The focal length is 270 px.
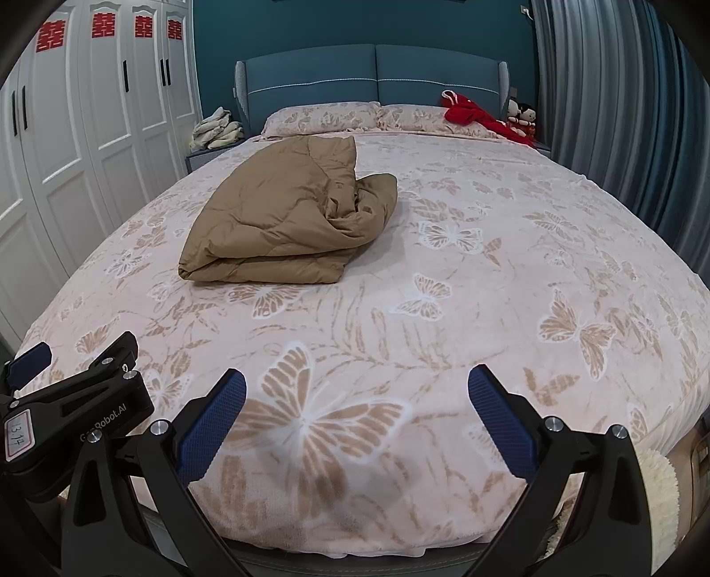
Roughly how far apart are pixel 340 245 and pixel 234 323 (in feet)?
0.491

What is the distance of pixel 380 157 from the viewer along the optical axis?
816 millimetres

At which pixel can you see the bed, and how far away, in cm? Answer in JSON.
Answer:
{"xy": [488, 289], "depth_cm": 30.7}

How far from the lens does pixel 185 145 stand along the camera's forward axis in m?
1.567

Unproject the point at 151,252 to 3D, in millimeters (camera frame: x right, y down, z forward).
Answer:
(-402, -71, 430)

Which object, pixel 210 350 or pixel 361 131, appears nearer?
pixel 210 350

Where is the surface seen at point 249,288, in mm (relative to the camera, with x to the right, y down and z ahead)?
(-134, 0, 331)

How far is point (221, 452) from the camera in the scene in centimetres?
17.2

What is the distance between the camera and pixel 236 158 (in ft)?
3.330

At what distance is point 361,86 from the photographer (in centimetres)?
144.9

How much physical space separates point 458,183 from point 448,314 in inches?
18.29

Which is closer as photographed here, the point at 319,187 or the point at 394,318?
the point at 394,318

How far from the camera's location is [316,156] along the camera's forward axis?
0.417 metres

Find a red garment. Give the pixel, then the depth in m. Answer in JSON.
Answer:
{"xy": [479, 116], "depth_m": 1.255}

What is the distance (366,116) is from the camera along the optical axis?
129.1 centimetres

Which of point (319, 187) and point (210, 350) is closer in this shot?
point (210, 350)

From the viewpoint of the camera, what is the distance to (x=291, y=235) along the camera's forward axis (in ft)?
0.978

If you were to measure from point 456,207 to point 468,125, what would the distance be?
1.173m

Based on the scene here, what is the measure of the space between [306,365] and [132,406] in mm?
171

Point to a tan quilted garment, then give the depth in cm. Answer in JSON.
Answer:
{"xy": [289, 213], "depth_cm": 30.5}
